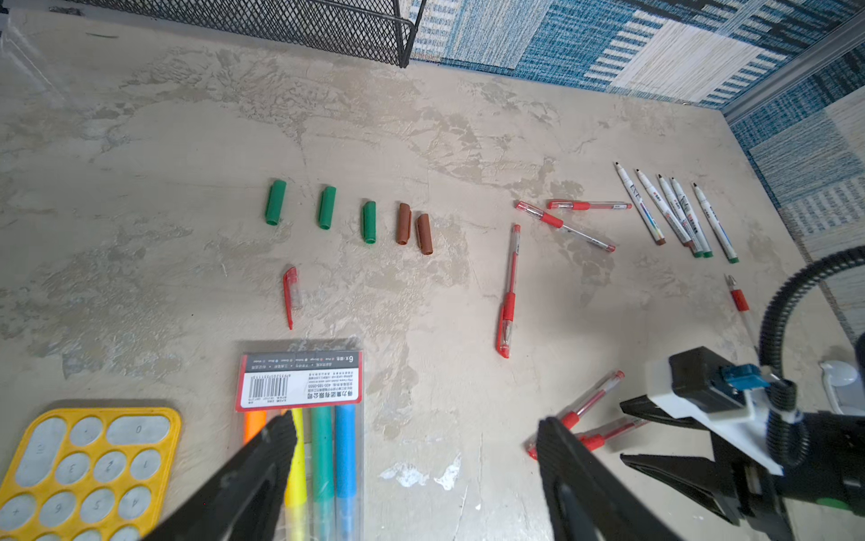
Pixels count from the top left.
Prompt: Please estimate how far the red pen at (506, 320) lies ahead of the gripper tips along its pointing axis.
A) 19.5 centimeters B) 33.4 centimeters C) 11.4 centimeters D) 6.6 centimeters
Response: A

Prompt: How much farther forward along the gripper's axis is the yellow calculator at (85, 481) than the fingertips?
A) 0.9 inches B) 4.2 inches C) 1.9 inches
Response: C

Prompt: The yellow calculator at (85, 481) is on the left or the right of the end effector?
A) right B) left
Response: B

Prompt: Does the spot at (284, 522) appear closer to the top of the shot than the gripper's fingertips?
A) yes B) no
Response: B

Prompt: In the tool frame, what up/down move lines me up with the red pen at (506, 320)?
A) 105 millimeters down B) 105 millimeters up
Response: A

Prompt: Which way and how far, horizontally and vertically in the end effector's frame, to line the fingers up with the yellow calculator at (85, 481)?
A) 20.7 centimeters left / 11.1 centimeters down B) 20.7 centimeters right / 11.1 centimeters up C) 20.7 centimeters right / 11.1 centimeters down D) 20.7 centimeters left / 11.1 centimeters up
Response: A

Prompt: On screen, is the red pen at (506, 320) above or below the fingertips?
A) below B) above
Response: B

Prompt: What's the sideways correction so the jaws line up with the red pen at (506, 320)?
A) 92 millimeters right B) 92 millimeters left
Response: A

